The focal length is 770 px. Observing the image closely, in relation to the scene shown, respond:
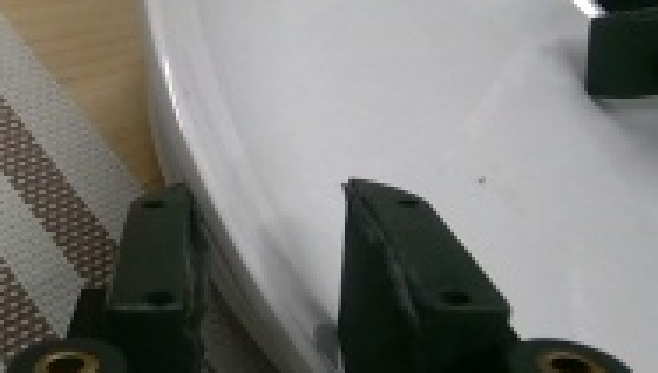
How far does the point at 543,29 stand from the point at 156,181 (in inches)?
5.53

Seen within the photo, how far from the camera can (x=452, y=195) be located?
20.1 centimetres

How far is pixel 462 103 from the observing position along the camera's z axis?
8.76 inches

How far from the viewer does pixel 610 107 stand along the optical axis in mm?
251

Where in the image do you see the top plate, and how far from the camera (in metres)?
(438, 12), 0.231 metres

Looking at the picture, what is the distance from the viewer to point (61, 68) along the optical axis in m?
0.175

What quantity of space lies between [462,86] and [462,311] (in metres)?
0.158

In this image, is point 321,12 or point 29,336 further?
point 321,12

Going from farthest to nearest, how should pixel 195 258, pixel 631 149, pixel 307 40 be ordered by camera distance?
1. pixel 631 149
2. pixel 307 40
3. pixel 195 258

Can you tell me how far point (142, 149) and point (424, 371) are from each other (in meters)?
0.113

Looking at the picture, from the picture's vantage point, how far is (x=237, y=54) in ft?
0.527

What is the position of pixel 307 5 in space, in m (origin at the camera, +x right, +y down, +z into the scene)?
(-0.006, -0.044, 0.190)

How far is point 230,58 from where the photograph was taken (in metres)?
0.155

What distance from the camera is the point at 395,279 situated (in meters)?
0.082

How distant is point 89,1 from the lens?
0.640ft

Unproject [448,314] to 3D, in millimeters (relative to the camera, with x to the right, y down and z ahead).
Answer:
(11, 12, 75)

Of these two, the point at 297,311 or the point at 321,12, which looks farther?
the point at 321,12

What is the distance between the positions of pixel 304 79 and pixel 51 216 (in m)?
0.066
